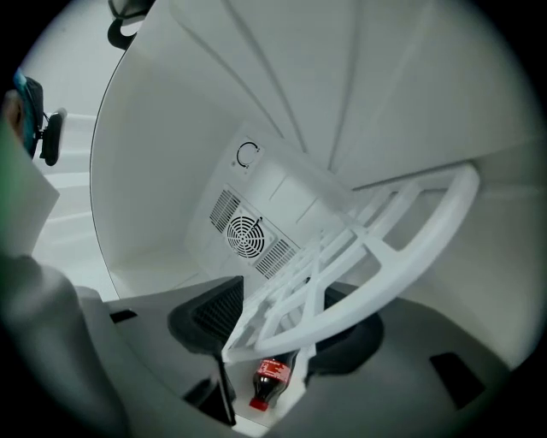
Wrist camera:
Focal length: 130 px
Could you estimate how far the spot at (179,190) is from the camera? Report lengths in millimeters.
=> About 203 millimeters
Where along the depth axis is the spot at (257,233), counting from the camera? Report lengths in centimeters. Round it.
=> About 23 centimeters
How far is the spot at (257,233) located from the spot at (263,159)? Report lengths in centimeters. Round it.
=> About 13 centimeters
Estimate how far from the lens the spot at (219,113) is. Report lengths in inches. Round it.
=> About 6 inches
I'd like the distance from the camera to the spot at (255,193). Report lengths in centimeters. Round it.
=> About 22 centimeters
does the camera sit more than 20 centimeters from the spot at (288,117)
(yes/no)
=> No
